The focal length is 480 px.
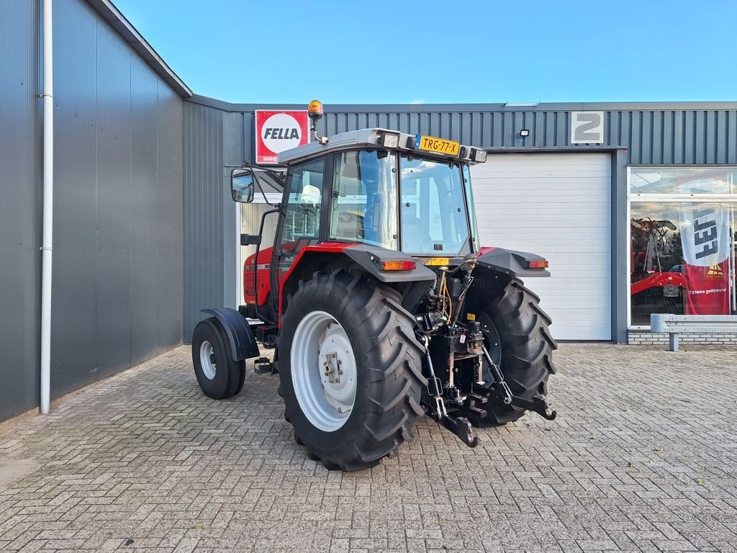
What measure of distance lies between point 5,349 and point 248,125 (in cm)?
559

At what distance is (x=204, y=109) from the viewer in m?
8.62

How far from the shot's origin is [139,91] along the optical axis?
23.1 ft

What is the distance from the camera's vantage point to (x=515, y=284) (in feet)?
13.3

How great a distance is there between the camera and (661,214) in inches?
342

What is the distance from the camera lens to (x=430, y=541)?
2.56 metres

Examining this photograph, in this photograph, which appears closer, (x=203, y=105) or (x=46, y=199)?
(x=46, y=199)

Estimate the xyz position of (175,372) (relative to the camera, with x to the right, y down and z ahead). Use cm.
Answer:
(-261, 130, 652)

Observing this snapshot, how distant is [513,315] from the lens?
397cm

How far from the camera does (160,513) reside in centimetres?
283

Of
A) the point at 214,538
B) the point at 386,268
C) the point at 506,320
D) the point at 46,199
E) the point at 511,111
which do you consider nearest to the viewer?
the point at 214,538

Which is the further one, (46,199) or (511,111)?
(511,111)

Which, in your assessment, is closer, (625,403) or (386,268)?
(386,268)

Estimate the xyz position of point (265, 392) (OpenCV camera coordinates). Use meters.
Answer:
(-1.18, 1.34, 5.54)

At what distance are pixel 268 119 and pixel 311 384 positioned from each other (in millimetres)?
6094

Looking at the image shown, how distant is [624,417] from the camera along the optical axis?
4703mm

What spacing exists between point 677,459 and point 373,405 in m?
2.48

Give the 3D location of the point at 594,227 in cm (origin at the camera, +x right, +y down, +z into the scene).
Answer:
(405, -87, 865)

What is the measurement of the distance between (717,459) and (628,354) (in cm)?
439

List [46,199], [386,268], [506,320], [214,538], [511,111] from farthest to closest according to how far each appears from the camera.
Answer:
[511,111] > [46,199] > [506,320] > [386,268] > [214,538]

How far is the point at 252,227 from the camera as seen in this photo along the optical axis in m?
9.23

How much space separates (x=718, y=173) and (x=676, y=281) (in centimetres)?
204

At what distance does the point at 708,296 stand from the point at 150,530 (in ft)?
31.5
